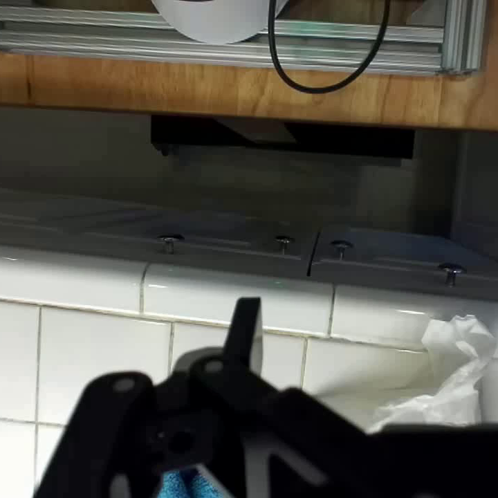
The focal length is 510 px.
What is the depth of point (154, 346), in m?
0.423
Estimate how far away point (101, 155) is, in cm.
134.1
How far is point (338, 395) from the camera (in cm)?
42.0
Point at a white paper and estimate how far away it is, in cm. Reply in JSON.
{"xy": [219, 21], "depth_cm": 50.5}
